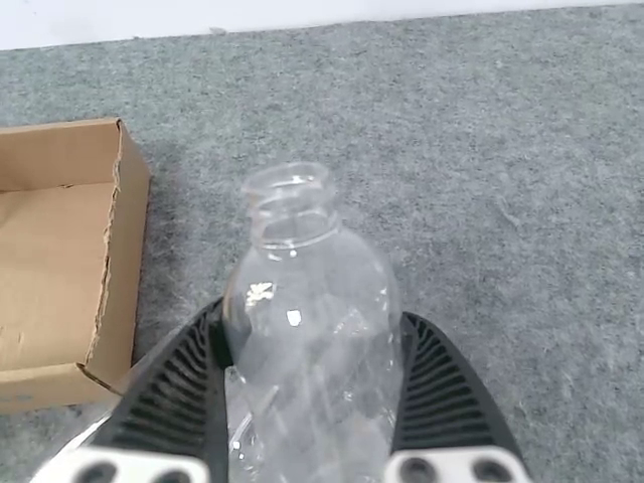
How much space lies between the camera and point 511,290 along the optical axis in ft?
0.844

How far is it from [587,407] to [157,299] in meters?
0.237

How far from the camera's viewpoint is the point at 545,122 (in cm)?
32.2

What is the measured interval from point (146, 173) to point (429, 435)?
0.279 m

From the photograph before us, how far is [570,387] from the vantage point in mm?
231

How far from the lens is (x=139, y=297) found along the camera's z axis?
27.1 cm

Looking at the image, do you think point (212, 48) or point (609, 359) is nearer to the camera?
point (609, 359)

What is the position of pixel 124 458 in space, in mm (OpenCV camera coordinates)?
(-32, 36, 75)

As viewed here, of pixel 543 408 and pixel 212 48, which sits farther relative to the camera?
pixel 212 48

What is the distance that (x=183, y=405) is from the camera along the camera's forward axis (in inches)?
3.69

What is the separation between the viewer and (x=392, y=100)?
339 millimetres

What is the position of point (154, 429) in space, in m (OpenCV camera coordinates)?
(-0.030, 0.035, 0.085)

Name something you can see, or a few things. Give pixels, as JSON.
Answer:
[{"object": "clear bottle", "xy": [307, 292]}]

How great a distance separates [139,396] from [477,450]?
0.064 metres

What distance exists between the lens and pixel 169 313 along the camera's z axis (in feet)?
0.868

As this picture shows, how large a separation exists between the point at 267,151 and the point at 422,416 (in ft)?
0.852

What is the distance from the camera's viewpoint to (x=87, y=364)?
0.202 m
